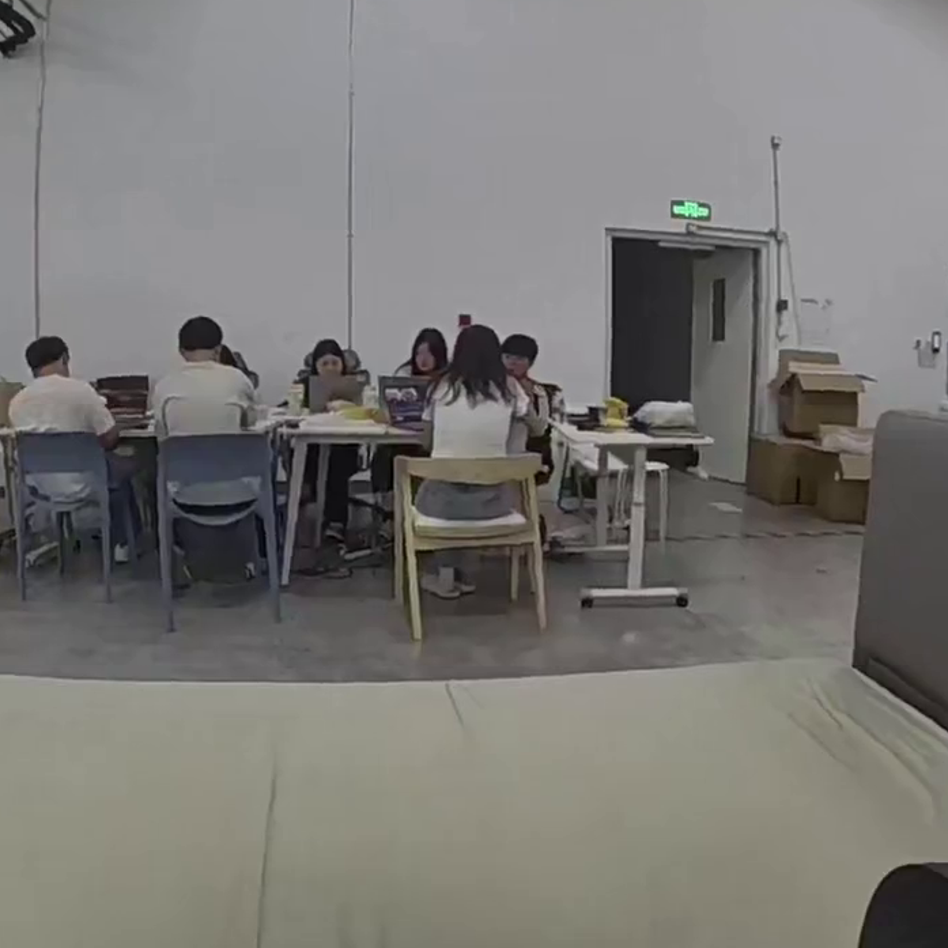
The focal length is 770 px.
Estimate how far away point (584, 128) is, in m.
5.850
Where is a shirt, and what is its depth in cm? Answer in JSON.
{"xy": [200, 393], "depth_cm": 304.8}
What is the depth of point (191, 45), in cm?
542.2
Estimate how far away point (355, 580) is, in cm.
382.3
